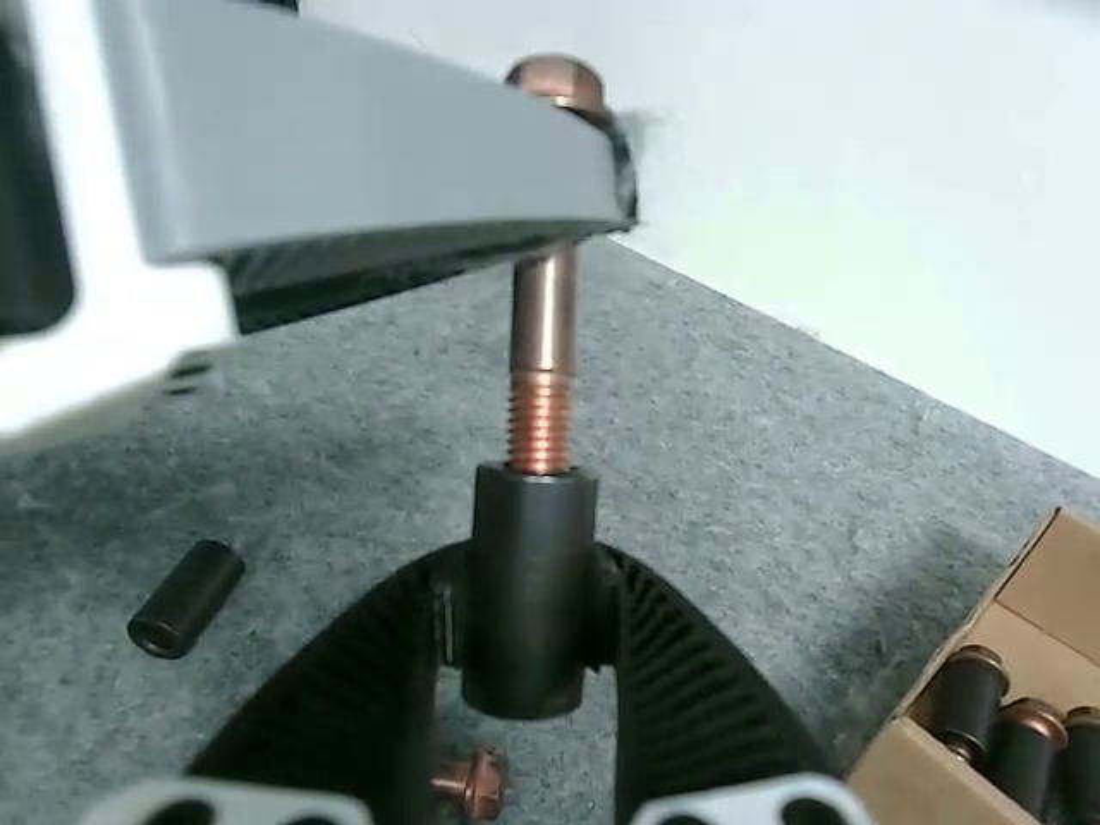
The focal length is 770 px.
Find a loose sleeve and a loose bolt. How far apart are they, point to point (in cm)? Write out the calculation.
Loose sleeve: at (186, 598), depth ≈ 22.8 cm
Loose bolt: at (470, 781), depth ≈ 20.1 cm
Offset in the image plane ≈ 9.6 cm
Depth offset = 22.8 - 20.1 = 2.7 cm
Straight-line distance = √(offset in the image plane² + depth offset²) = √(9.6² + 2.7²) = 10.0 cm
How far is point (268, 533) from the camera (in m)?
0.27
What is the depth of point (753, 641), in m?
0.27
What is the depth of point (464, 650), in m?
0.12
